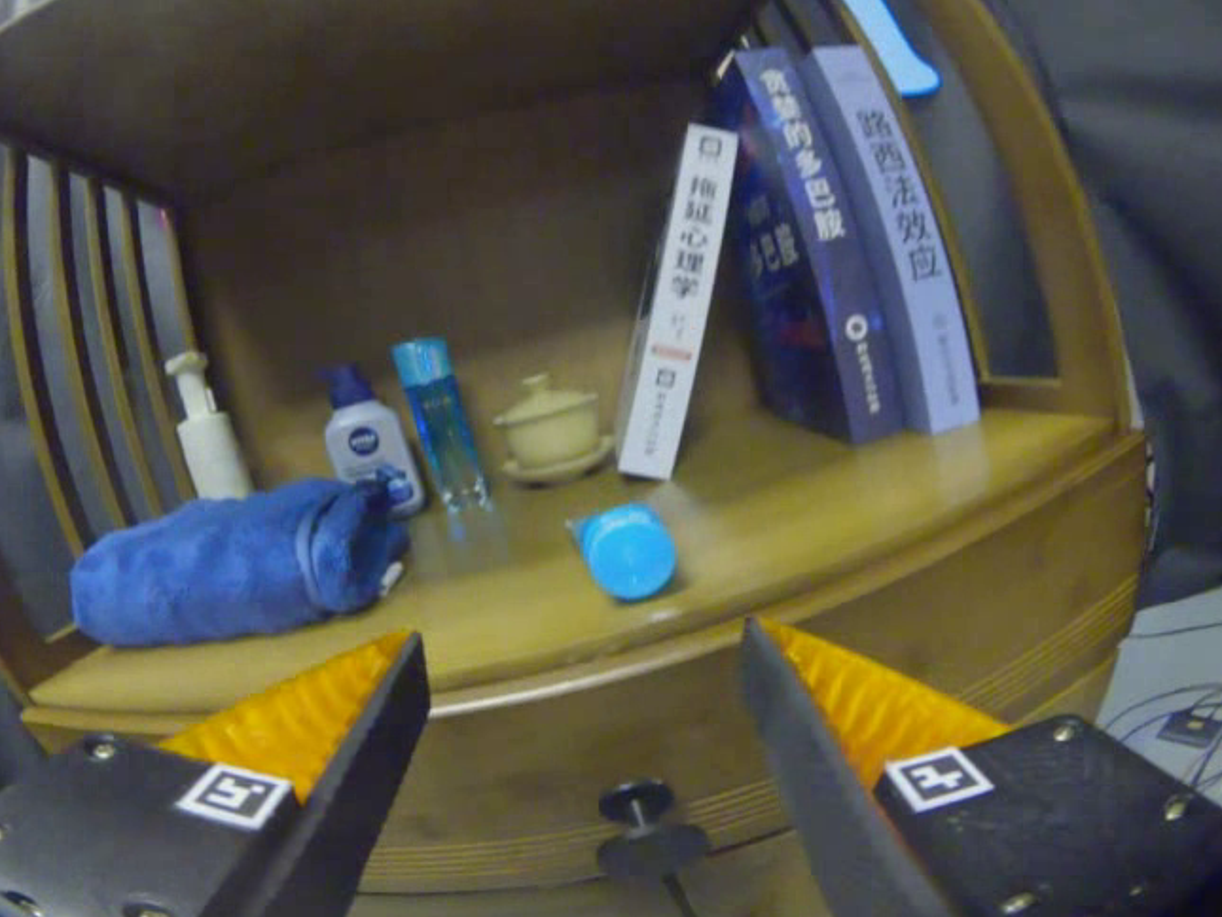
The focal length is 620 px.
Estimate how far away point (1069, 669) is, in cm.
20.2
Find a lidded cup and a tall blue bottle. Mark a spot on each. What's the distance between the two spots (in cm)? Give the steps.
Lidded cup: at (550, 427), depth ≈ 42.4 cm
Tall blue bottle: at (442, 421), depth ≈ 44.1 cm
Difference in the image plane ≈ 8.0 cm
Depth difference = 44.1 - 42.4 = 1.7 cm
Total distance = √(difference in the image plane² + depth difference²) = √(8.0² + 1.7²) = 8.2 cm
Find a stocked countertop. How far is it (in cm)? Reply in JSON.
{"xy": [872, 508], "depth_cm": 23.1}
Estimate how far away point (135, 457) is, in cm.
34.2
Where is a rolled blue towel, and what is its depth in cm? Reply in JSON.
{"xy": [232, 563], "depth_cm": 23.3}
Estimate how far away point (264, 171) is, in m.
0.484
